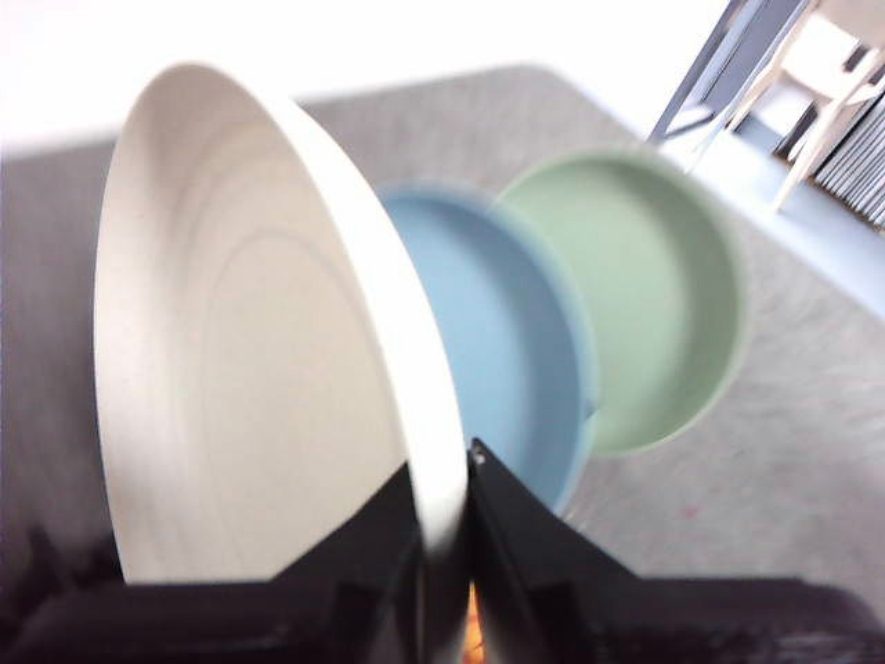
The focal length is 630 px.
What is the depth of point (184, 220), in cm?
20.3
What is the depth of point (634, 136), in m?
0.855
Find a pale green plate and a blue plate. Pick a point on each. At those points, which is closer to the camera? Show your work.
Pale green plate: pixel (638, 238), depth ≈ 41.6 cm
Blue plate: pixel (508, 314), depth ≈ 31.2 cm
Compare the depths: 31.2 < 41.6
Closer: blue plate
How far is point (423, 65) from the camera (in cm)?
75.6
